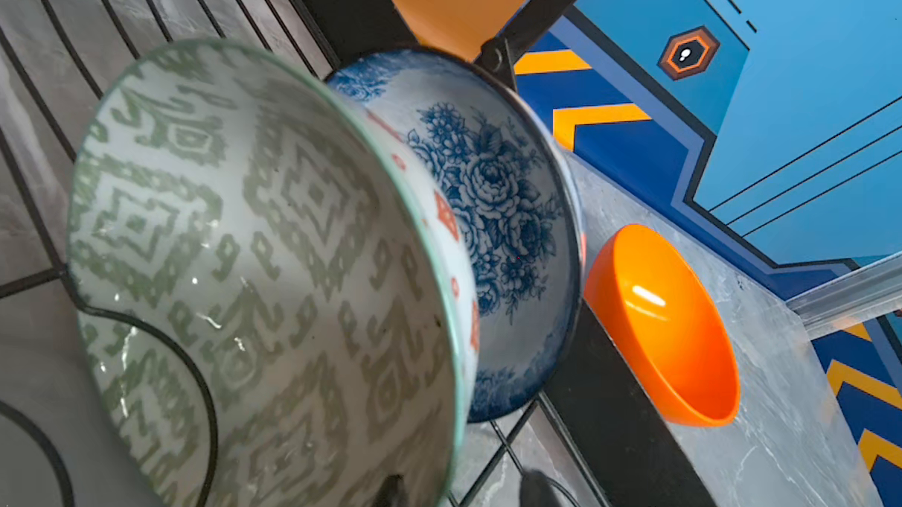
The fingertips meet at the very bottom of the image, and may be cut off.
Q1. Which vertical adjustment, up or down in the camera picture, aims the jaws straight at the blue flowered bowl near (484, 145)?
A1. up

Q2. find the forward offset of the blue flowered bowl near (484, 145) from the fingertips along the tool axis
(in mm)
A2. 120

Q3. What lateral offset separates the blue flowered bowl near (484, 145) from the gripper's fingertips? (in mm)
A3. 10 right

